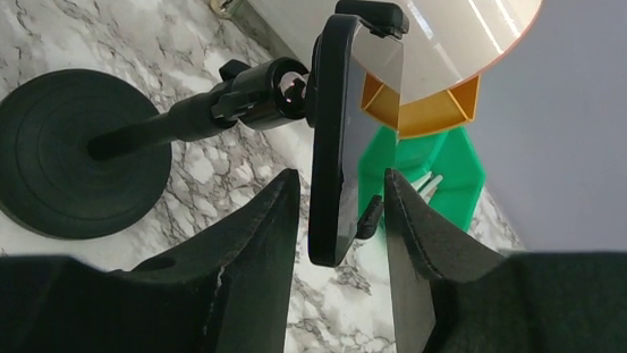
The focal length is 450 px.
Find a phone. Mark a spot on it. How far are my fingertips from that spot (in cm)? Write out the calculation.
Where the fingertips would meet: pixel (341, 178), depth ≈ 14.9 cm
Phone: pixel (356, 62), depth ≈ 11.9 cm
Ahead = object depth - fingertip depth = 11.9 - 14.9 = -3.0 cm
Right of the fingertips ≈ 0.5 cm
Down from the fingertips ≈ -3.5 cm
Distance = √(ahead² + right² + down²) = √((-3.0)² + 0.5² + (-3.5)²) = 4.6 cm
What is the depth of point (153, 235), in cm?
32.4
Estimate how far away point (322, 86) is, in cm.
11.2
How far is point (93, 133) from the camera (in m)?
0.285
